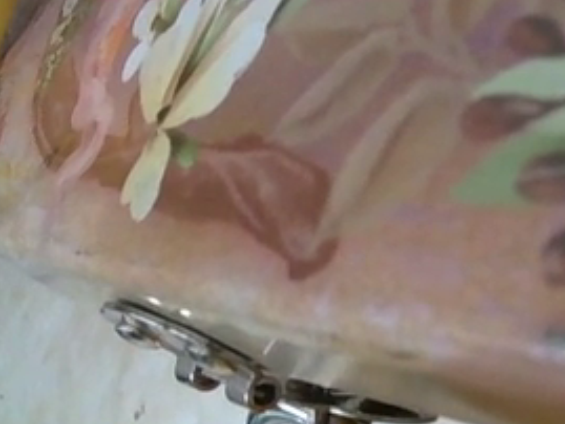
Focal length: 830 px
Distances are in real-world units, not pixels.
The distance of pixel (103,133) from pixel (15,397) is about 26.6 cm.
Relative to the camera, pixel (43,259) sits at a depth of 9.1 cm.
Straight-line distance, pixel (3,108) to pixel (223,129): 7.4 cm.
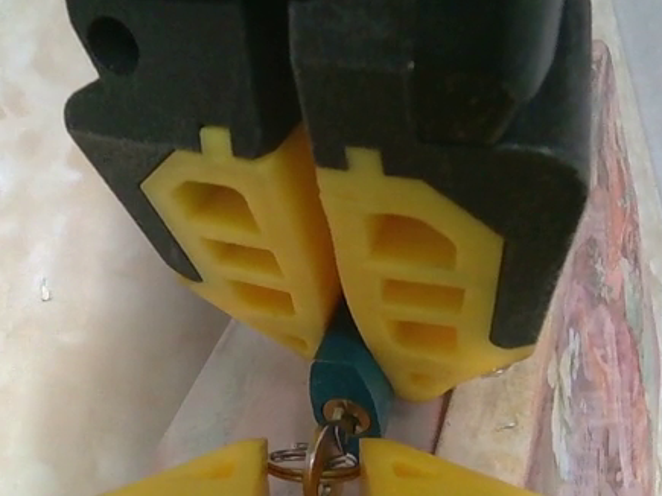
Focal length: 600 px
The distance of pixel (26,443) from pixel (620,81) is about 59.7 cm.
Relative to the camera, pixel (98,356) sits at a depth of 19.9 cm.
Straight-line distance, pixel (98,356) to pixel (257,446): 13.2 cm.
